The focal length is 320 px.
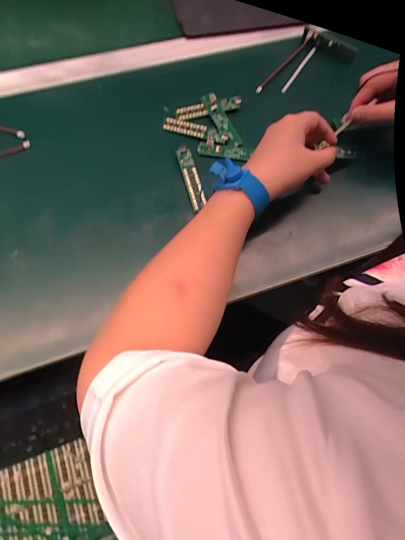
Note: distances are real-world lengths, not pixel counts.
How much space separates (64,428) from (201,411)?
422 mm

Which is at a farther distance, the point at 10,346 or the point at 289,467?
the point at 10,346

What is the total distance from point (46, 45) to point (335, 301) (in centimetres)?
72.5

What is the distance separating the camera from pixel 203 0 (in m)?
0.443

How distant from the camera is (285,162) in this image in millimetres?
308

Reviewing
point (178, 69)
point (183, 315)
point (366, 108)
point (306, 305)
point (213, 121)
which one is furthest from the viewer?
point (306, 305)

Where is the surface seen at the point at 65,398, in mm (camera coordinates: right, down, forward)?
(-211, 198, 495)

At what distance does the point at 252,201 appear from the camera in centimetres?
29.8

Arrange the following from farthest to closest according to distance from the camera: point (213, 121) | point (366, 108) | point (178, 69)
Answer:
point (178, 69) > point (213, 121) > point (366, 108)

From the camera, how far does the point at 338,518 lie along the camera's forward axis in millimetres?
83

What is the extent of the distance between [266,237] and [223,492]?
0.280 meters

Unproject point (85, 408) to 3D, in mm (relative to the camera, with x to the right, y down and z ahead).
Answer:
(-79, 94, 217)

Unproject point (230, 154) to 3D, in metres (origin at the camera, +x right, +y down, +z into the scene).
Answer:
(0.034, -0.139, 0.387)

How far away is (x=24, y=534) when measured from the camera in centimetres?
42.6

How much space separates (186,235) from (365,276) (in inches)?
6.34

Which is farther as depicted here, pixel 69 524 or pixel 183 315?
pixel 69 524

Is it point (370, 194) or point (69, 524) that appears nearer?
point (370, 194)

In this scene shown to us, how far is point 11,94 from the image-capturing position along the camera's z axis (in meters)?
0.422

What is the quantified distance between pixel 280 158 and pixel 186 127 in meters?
0.146

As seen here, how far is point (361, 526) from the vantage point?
0.080 m

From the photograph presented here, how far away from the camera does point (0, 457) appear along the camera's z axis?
456 mm

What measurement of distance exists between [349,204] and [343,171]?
42 mm

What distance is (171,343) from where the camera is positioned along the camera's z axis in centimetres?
26.5
